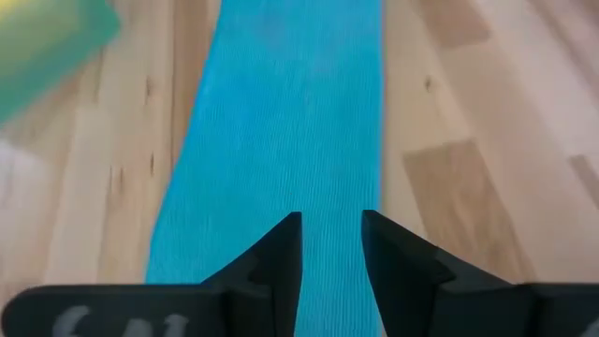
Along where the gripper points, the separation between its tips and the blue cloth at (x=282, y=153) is 4.3 in.
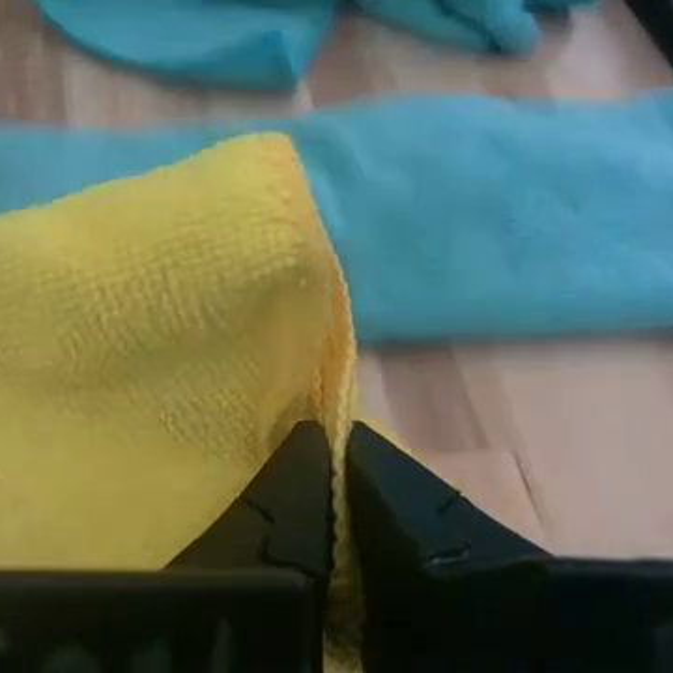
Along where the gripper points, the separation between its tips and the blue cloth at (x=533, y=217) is 4.5 in.
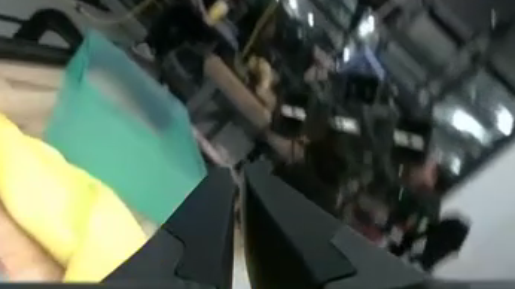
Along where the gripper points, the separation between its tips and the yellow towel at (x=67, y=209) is 9.7 in.
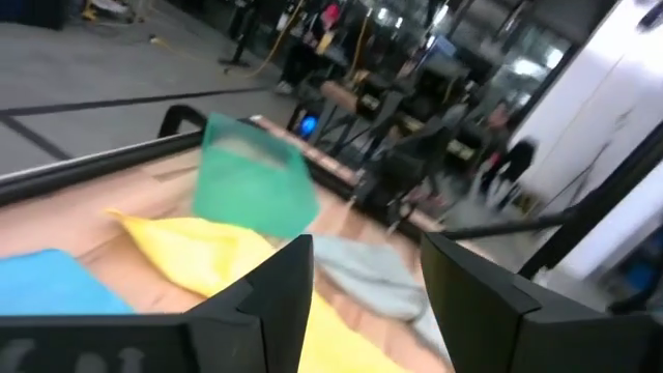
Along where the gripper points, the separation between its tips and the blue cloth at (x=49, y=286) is 5.6 in.
